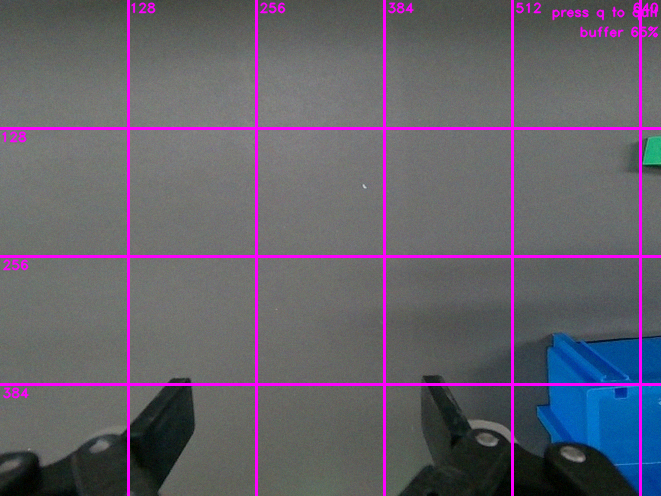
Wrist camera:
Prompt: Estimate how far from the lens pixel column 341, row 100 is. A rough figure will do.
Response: 0.54 meters

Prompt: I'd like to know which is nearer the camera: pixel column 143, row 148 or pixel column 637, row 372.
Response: Pixel column 637, row 372

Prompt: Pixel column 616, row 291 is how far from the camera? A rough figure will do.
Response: 0.56 meters

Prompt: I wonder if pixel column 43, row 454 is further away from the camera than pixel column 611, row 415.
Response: Yes

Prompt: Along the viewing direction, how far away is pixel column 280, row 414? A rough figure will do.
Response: 0.65 meters

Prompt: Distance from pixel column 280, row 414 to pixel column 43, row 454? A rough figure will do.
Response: 0.44 meters

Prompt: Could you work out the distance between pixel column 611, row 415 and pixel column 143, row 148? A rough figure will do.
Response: 0.80 meters

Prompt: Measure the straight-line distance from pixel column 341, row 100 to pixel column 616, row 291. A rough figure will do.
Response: 0.47 meters

